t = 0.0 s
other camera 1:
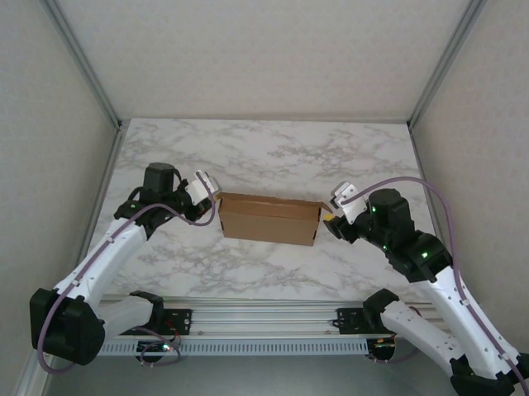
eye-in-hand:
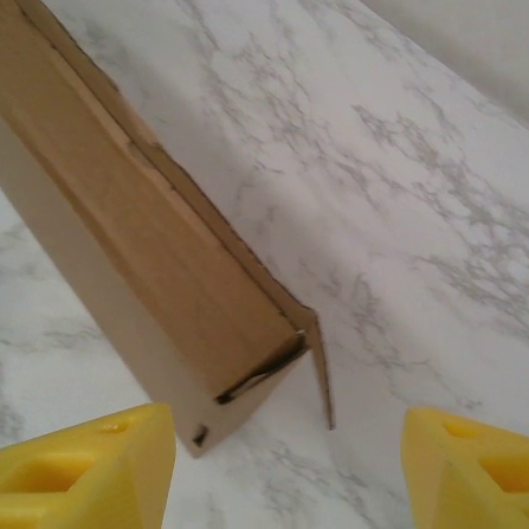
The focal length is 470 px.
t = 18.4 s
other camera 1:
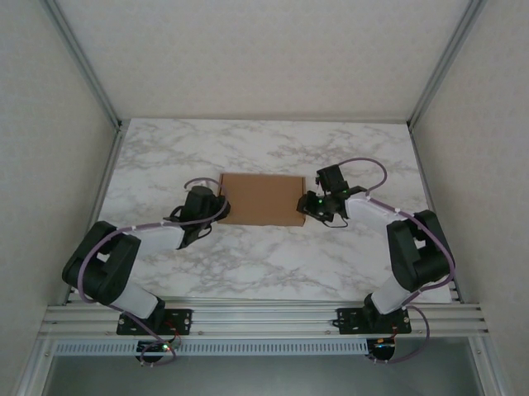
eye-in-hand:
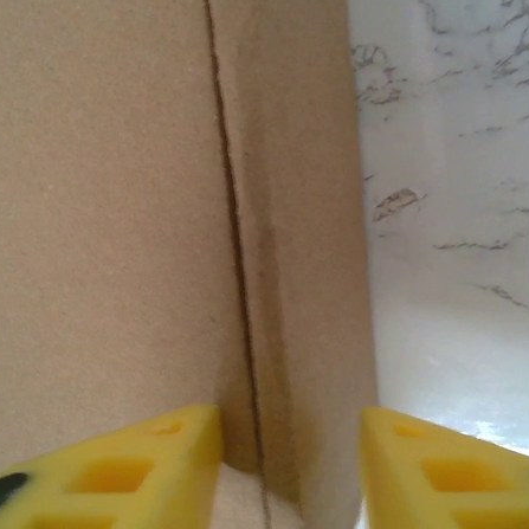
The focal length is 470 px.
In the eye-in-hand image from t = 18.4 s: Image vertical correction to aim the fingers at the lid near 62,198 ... Up
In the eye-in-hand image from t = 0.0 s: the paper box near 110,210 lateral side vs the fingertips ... Left
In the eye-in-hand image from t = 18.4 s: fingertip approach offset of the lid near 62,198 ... 3.4 cm
